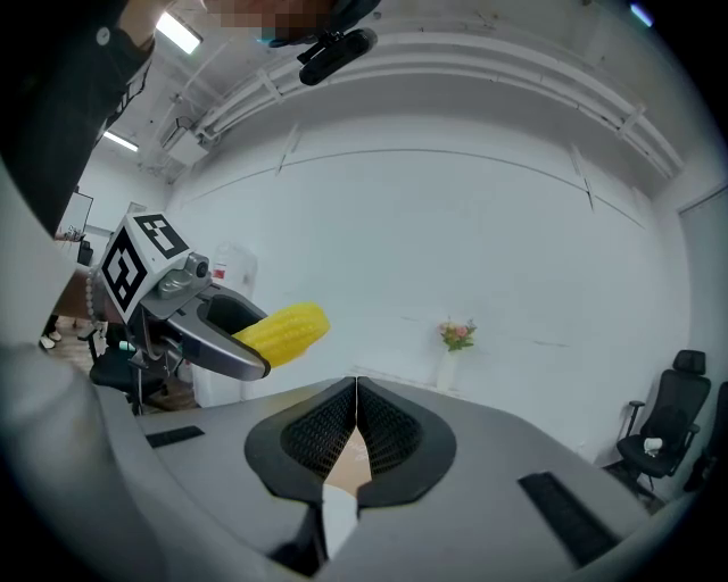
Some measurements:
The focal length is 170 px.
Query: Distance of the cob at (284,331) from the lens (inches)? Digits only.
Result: 5.6
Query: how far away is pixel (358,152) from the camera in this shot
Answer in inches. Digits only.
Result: 38.3
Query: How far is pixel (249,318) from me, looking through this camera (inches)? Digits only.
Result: 7.7
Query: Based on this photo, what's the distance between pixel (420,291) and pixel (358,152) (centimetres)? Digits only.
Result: 99.8
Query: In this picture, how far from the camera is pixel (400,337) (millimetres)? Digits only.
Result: 815
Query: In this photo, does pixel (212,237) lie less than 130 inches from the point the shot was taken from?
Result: yes
